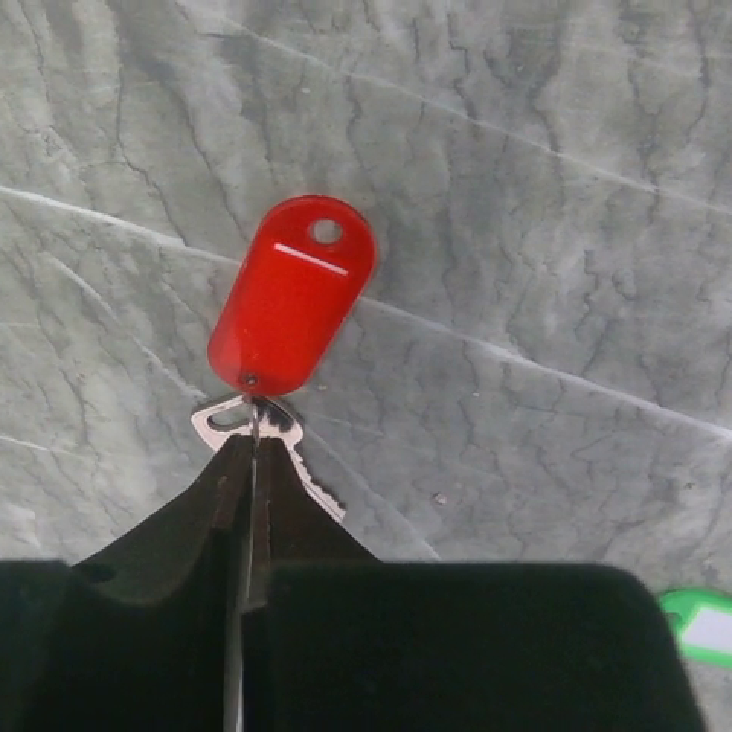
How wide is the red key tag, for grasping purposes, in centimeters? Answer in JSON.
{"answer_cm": 2.2}
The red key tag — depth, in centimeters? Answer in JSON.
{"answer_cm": 11.9}
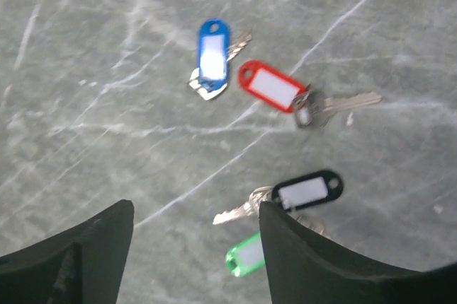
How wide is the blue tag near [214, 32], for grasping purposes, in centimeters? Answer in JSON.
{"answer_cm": 2.1}
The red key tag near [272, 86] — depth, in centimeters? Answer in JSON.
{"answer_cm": 20.5}
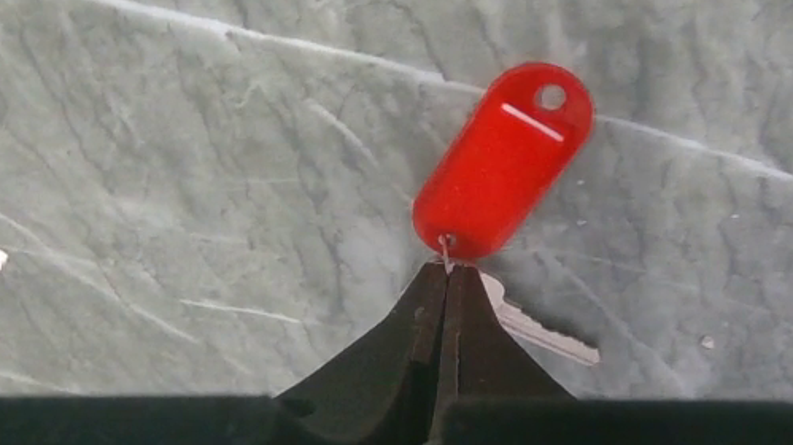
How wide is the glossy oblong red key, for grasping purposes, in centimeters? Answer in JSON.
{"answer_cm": 2.1}
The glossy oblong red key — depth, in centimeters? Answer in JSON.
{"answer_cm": 13.5}
